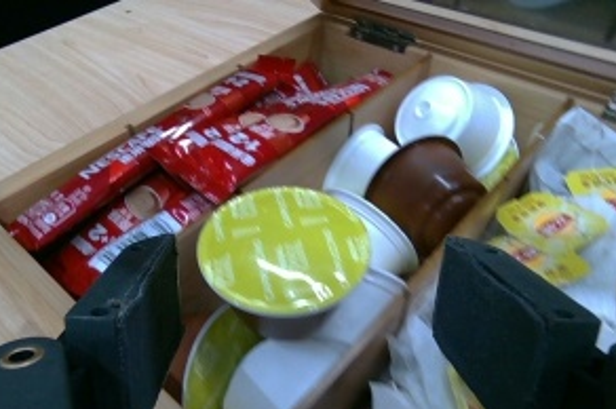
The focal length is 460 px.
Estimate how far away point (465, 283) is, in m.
0.081
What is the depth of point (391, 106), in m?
0.221
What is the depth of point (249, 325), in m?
0.155
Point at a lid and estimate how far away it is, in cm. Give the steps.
Position in the image: (283, 241)
Opposite edges: (199, 251), (370, 251)
Size in the image = 370 − 199 = 171 px
Actual size ≈ 5.2 cm
Distance = focal length × actual size / size in the image = 460 × 5.2 / 171 = 14.0 cm
